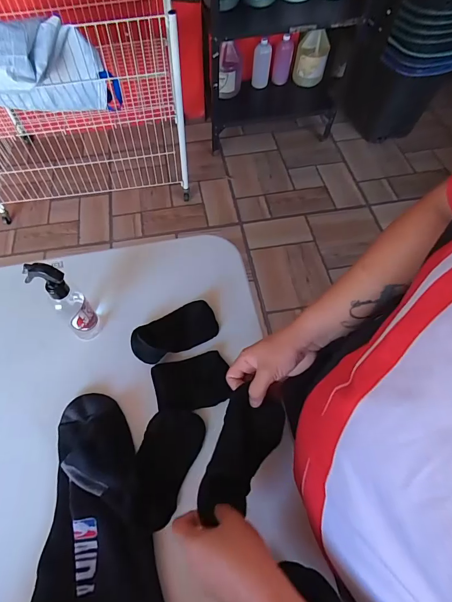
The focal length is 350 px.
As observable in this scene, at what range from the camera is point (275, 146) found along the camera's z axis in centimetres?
178.6

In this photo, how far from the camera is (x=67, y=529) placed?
0.453 m

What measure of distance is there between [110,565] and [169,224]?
1320 millimetres

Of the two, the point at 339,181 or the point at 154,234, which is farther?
the point at 339,181

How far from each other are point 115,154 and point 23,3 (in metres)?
0.702

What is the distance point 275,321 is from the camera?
4.604ft

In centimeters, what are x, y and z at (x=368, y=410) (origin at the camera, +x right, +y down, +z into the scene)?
(10.0, 7.6, 27.5)

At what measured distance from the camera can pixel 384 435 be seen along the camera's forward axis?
0.258 meters

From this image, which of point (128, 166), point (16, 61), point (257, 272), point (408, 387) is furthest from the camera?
point (128, 166)

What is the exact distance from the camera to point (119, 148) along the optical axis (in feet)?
5.476

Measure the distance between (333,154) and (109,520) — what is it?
1.820 meters

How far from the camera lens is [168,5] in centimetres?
126.2

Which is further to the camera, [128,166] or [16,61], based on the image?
[128,166]

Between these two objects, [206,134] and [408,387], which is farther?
[206,134]

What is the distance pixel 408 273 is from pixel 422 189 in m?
1.500

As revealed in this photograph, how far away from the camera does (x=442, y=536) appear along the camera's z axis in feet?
0.698

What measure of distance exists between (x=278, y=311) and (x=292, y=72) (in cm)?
120.8

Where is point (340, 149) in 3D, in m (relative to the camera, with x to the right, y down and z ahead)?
(0.583, -0.800, 1.805)

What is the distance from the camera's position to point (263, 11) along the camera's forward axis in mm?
1308

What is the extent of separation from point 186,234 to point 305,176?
677mm

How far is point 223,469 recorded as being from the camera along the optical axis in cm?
44.2

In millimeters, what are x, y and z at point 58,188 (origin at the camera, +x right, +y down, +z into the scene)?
(-805, -543, 1536)

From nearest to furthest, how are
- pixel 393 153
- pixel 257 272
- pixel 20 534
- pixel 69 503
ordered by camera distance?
pixel 69 503 < pixel 20 534 < pixel 257 272 < pixel 393 153
